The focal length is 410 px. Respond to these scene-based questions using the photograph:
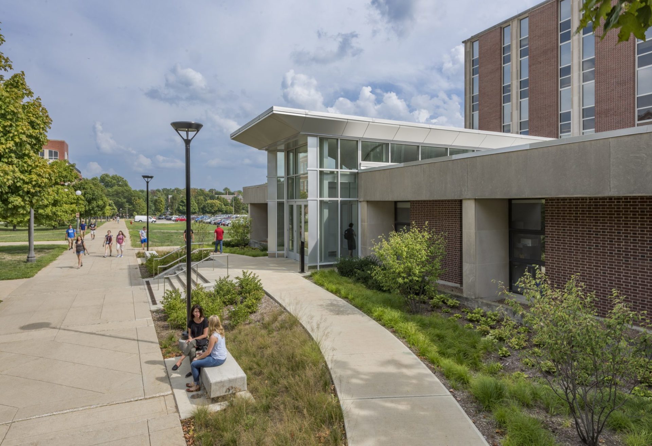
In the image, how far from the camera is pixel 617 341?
4480 millimetres

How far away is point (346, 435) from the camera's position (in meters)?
4.89

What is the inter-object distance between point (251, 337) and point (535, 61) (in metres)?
35.3

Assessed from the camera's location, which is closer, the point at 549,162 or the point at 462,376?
the point at 462,376

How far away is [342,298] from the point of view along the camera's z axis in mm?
11727

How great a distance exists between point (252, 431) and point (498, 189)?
26.6 feet

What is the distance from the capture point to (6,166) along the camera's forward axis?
424 inches

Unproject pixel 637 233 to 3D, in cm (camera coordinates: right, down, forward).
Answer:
(632, 21, 825)

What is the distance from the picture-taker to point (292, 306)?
10.8 m

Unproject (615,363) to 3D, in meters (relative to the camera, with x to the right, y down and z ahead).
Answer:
(3.19, 1.55, 4.47)

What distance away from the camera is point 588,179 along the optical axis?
8195 mm

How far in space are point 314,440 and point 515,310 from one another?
320 cm

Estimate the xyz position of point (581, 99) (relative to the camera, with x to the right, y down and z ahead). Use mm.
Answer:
(19252, -9325, 30703)

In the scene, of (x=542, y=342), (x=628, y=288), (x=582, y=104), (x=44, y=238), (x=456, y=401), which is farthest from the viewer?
(x=44, y=238)

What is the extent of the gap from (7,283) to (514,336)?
18239 mm

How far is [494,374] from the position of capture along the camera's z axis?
6785 millimetres

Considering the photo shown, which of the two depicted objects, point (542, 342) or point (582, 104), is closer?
point (542, 342)

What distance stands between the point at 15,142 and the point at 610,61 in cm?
3452

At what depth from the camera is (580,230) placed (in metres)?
9.34

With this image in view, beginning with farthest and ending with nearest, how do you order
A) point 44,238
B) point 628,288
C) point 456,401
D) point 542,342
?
1. point 44,238
2. point 628,288
3. point 456,401
4. point 542,342

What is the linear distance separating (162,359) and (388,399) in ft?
15.4

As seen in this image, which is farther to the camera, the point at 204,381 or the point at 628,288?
the point at 628,288

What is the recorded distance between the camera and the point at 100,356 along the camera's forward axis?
26.6 ft
